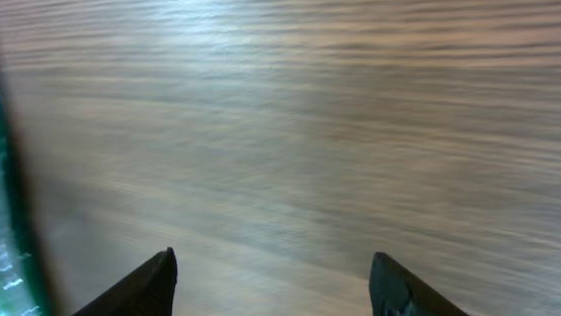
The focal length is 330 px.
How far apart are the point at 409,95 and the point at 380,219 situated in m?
0.047

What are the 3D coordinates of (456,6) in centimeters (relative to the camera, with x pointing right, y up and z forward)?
(5.2, 4.5, 9.6)

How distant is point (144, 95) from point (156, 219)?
65 mm

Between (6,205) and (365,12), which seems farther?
(6,205)

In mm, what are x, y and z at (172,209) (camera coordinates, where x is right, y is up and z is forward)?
(-54, -26, 165)

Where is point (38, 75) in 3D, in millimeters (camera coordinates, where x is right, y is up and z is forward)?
(-135, 46, 176)

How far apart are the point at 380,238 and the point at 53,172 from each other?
0.625 feet

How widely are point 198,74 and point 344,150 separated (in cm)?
6.9

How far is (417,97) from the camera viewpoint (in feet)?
0.351

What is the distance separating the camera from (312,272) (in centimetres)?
14.2

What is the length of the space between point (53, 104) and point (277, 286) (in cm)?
15.6

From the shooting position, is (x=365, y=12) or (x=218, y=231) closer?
(x=365, y=12)

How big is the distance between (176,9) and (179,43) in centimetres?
1.4

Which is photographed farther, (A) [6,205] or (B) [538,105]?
(A) [6,205]

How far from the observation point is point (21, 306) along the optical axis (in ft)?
0.751

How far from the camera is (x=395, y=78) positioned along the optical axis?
0.354 feet

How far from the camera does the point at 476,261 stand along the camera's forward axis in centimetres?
11.5

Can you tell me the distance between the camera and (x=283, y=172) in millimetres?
134

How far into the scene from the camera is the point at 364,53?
109 mm

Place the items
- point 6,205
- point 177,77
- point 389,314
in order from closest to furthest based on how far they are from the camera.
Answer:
point 389,314 < point 177,77 < point 6,205

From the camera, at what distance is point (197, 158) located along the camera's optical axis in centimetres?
14.9

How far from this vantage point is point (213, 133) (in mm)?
142

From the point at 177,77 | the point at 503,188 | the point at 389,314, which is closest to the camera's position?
the point at 389,314
